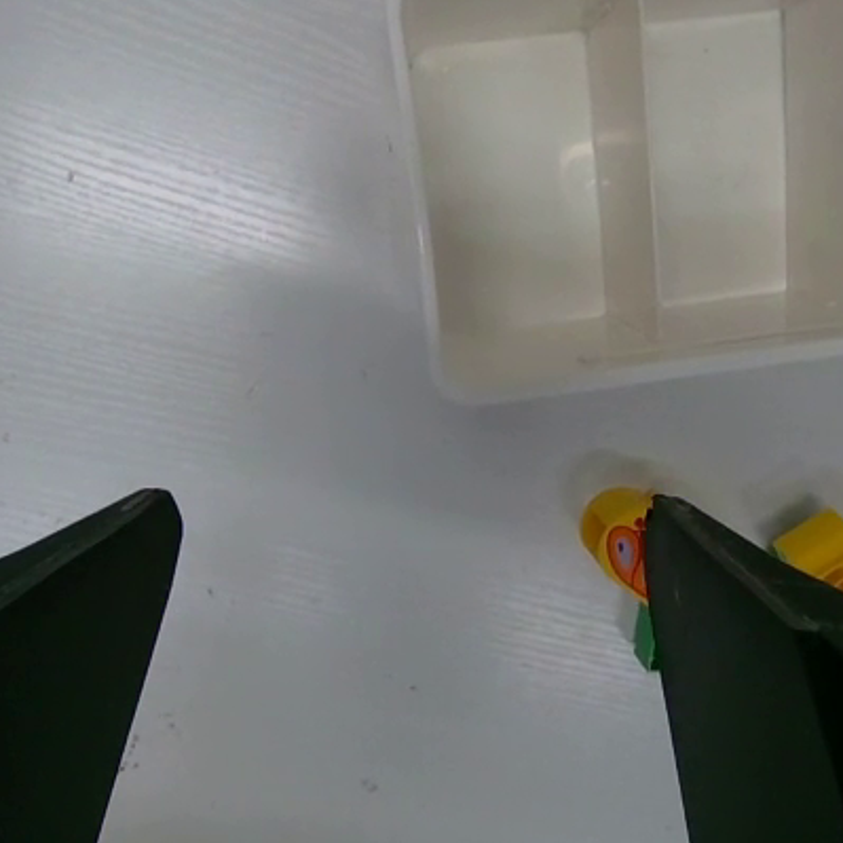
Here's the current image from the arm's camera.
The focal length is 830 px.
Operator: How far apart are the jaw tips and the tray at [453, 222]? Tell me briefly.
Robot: roughly 23.4 cm
